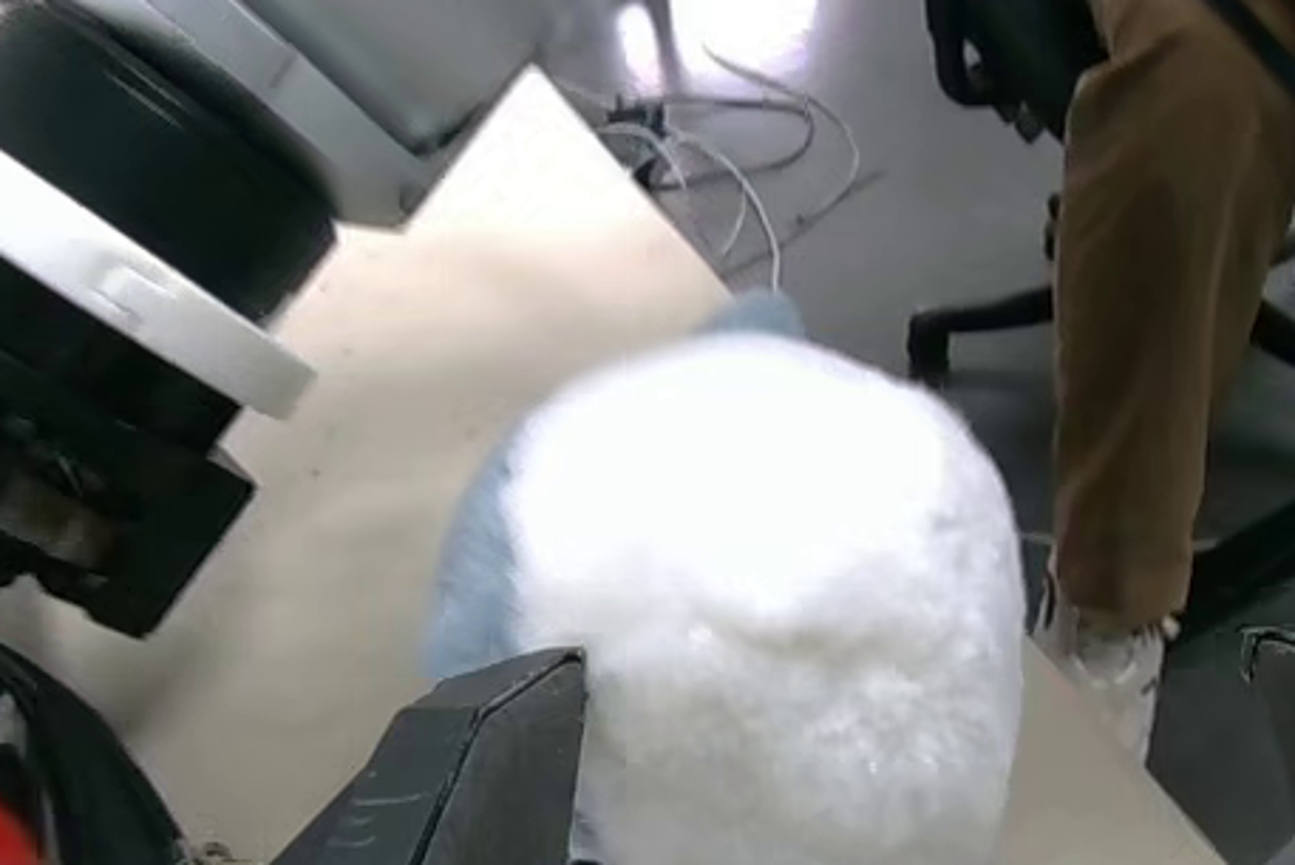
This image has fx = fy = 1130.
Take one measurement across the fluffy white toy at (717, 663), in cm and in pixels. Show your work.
Actual size ~ 7.3 cm
Edge pixels: (466, 498), (995, 845)
Size in pixels = sqrt((995 - 466)**2 + (845 - 498)**2) = 633 px
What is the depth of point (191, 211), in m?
0.140
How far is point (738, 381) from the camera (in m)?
0.129
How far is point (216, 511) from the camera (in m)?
0.156
